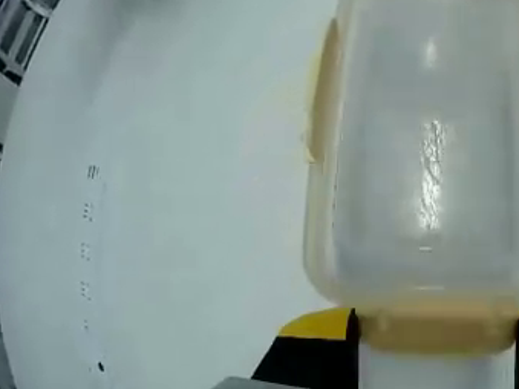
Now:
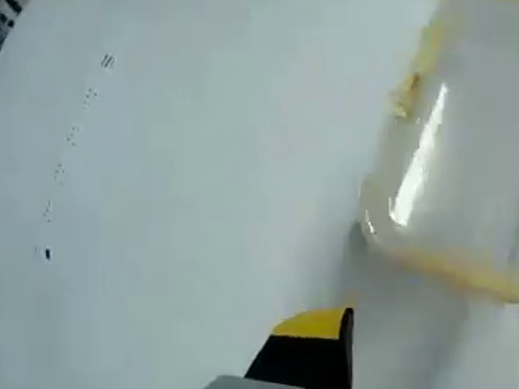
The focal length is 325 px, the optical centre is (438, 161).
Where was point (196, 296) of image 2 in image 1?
[240, 362]
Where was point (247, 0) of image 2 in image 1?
[192, 75]
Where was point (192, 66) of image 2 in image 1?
[164, 155]
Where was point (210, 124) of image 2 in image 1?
[198, 203]
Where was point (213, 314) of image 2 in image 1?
hidden
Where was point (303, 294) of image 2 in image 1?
hidden
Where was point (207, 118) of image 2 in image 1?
[193, 198]
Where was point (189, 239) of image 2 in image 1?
[215, 314]
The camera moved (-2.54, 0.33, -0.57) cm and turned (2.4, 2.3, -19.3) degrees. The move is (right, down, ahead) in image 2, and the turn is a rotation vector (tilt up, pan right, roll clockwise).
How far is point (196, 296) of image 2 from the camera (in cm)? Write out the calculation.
In image 1: (240, 362)
Lens distortion: too large to triangulate
Depth: about 16.2 cm
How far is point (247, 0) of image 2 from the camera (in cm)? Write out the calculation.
In image 1: (192, 75)
Lens distortion: too large to triangulate
Depth: about 22.7 cm
